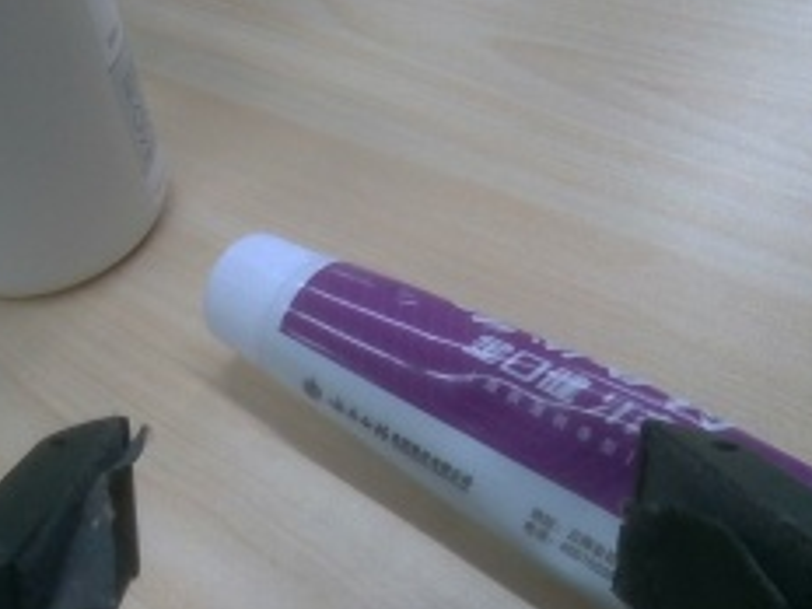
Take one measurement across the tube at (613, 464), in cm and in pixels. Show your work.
True span ~ 3.6 cm
Edge pixels: (559, 575), (651, 390)
Span in the image = sqrt((651 - 559)**2 + (575 - 390)**2) = 207 px
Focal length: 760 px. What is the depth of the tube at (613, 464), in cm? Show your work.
Depth = focal length * true span / span in the image = 760 * 3.6 / 207 = 13.2 cm
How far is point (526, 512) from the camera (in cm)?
13.2
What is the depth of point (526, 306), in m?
0.182
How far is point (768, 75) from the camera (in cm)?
22.0
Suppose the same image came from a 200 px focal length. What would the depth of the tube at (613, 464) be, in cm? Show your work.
Depth = focal length * true span / span in the image = 200 * 3.6 / 207 = 3.5 cm
